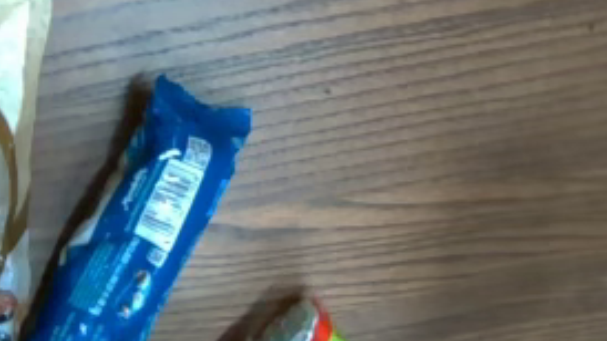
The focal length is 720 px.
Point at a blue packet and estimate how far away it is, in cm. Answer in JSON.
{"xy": [127, 251], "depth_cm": 29.3}
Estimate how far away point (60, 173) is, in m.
0.32
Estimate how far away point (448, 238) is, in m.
0.40
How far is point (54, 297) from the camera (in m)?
0.29
